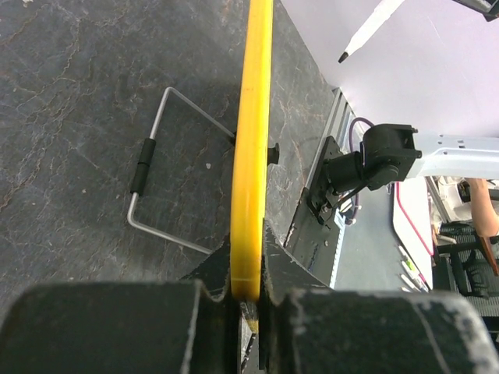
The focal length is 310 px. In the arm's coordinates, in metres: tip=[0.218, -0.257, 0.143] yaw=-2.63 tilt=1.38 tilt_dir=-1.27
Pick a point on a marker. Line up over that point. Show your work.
Marker: at (362, 35)
Where the gripper would land: (120, 265)
Offset right in the image: about 0.041 m
Offset up in the image: about 0.119 m
Image right, in the arm's axes = (cos(yaw), sin(yaw)) = (cos(-2.63), sin(-2.63)) = (-0.872, -0.490)
Image up, in the arm's axes = (-sin(yaw), cos(yaw)) = (0.490, -0.872)
Move = offset right * image right + offset up * image up = 0.041 * (-0.872, -0.490) + 0.119 * (0.490, -0.872) = (0.023, -0.124) m
Goal = tip + move = (0.218, -0.257) + (0.023, -0.124) = (0.241, -0.381) m
Distance to move = sqrt(0.023^2 + (-0.124)^2) = 0.126 m
Already lined up (within 0.02 m)? 0.126 >= 0.02, so no
